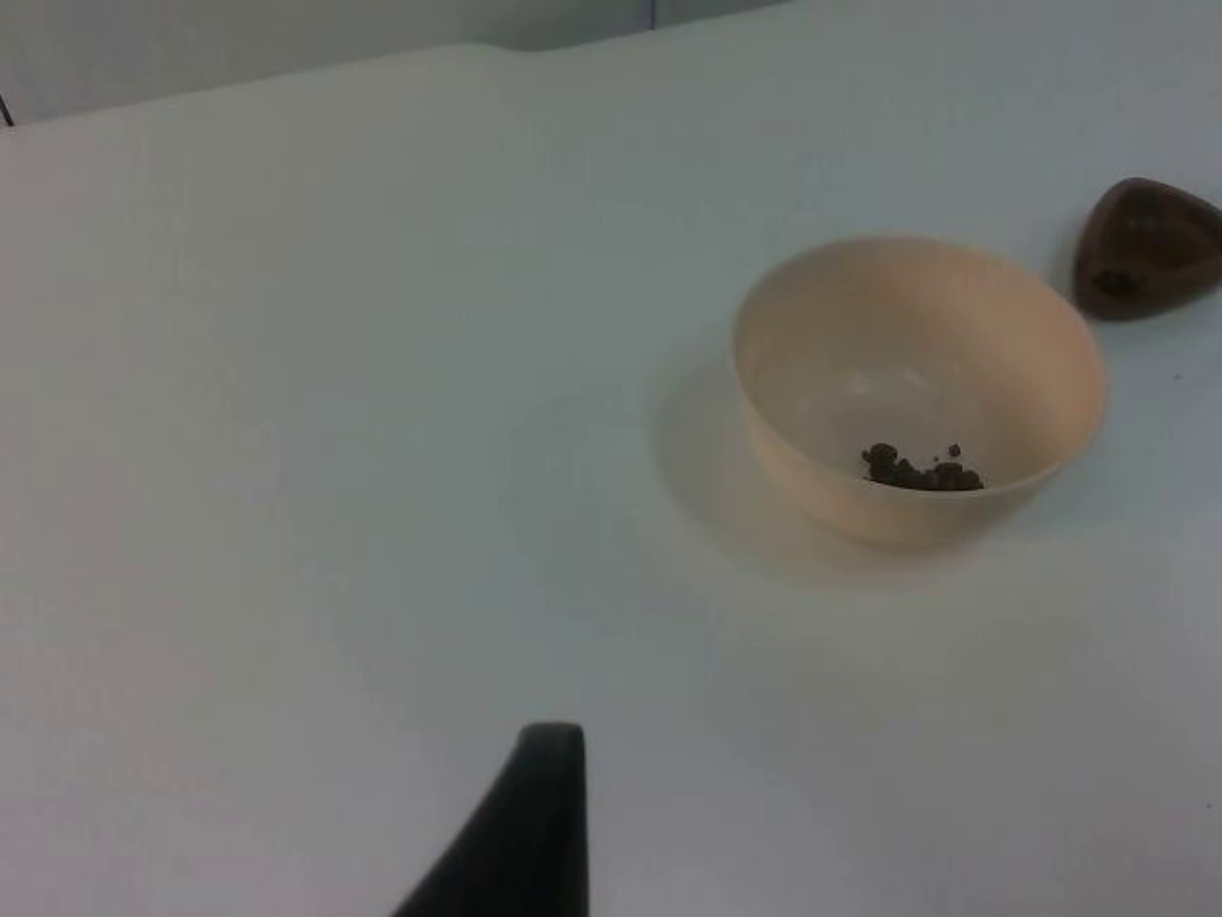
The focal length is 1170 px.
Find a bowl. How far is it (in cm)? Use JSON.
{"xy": [919, 344], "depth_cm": 52.4}
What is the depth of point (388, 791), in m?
0.41
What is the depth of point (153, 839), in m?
0.40
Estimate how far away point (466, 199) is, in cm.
63.3
